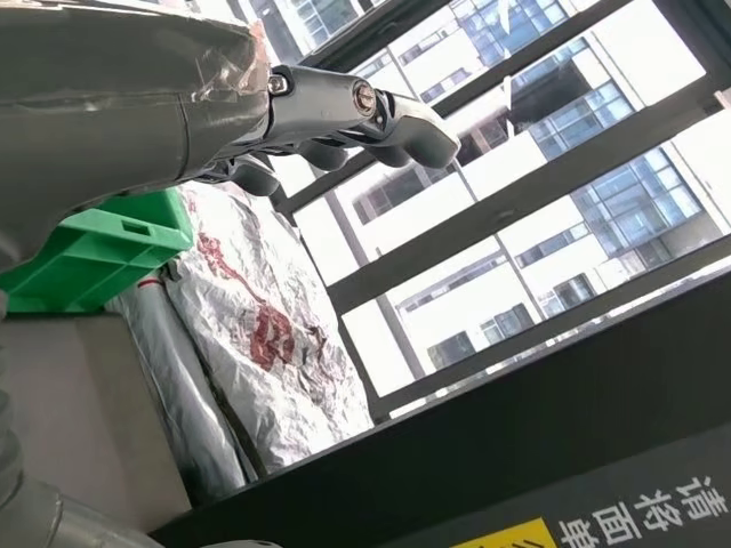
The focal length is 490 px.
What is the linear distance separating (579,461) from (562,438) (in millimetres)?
11

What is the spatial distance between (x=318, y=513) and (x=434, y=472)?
0.215 feet

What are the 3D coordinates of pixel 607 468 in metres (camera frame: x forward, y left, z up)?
(0.206, -0.099, -0.080)

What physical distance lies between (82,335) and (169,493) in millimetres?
119

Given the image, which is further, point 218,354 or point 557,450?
point 218,354

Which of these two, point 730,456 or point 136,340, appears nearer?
point 730,456

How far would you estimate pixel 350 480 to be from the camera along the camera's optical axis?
0.243m

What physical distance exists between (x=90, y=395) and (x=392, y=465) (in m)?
0.193

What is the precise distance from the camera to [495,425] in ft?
0.730

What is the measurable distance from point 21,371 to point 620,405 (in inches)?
11.80

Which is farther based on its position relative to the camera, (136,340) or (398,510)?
(136,340)

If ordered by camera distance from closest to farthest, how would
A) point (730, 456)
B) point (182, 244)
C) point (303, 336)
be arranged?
1. point (730, 456)
2. point (182, 244)
3. point (303, 336)

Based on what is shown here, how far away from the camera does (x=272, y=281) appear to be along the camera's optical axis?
477 mm

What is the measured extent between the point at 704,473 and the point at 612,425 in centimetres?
3.4

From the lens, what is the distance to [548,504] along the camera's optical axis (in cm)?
21.2

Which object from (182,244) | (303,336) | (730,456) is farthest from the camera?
(303,336)

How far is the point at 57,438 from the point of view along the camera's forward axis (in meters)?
0.258

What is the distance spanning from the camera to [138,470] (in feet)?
0.976

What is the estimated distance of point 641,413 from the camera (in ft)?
0.670

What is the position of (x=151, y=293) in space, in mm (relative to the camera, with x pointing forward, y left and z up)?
(376, 169, -16)

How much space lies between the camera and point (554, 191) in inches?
88.24

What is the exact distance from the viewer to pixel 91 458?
27.2 centimetres

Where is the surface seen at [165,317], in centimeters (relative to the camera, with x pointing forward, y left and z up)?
(37.0, 15.5, -3.4)
